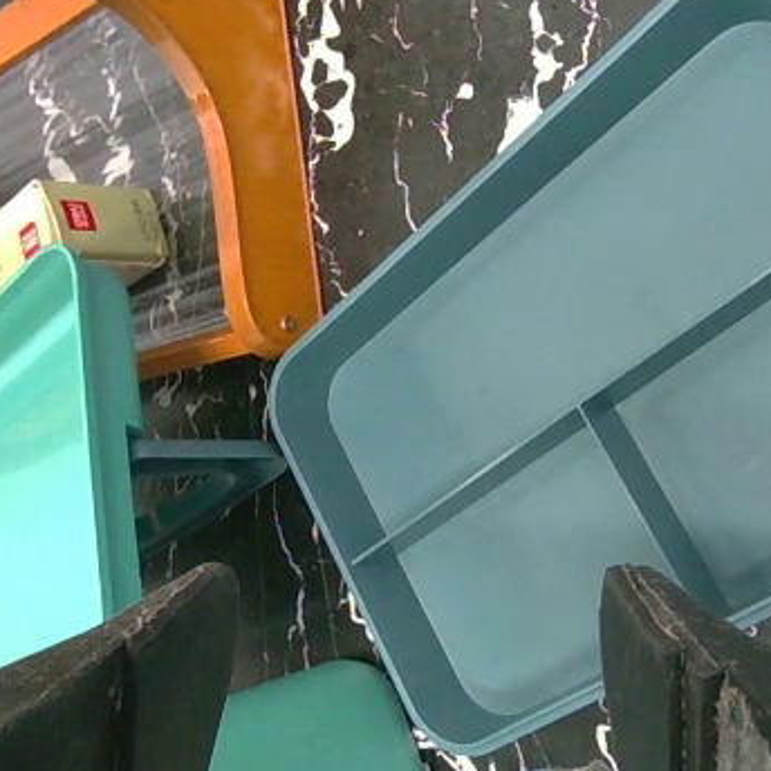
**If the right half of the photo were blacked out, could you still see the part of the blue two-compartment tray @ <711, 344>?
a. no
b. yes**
a

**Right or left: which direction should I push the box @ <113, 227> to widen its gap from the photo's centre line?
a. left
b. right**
a

